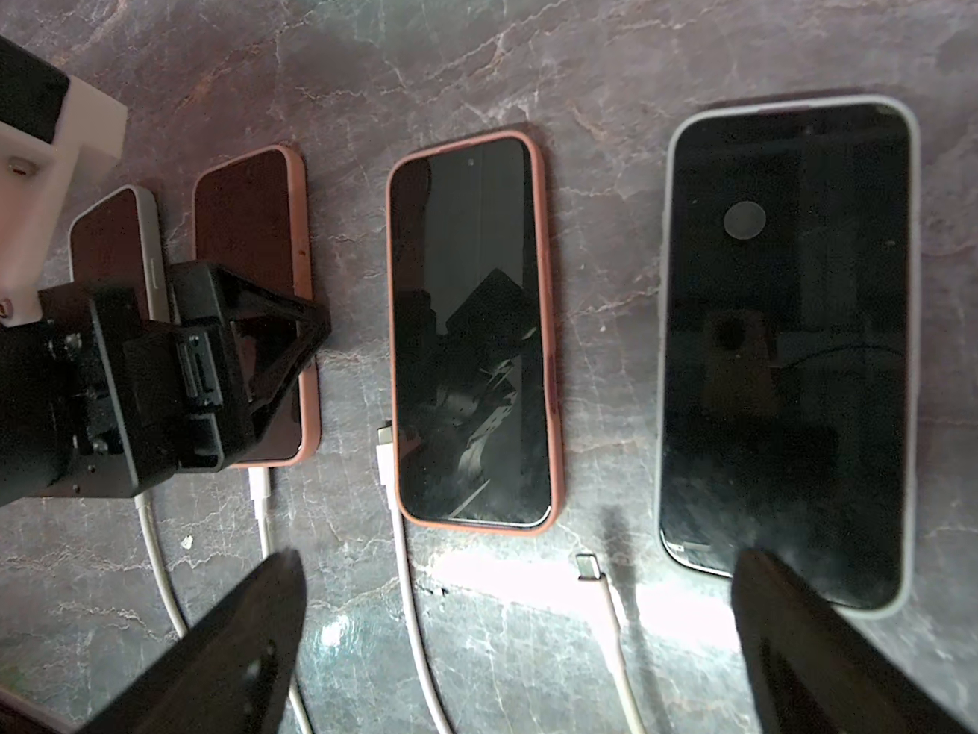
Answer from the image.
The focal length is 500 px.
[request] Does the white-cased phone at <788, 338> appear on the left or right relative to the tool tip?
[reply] Right.
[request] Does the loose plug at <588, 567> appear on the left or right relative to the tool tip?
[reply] Right.
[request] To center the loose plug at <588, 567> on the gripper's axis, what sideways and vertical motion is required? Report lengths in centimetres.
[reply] 2.6 cm to the right; 6.7 cm down.
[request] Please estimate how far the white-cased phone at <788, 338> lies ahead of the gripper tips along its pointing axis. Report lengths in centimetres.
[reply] 7.8 cm.
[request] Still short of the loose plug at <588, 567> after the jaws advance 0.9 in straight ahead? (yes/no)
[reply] Yes.
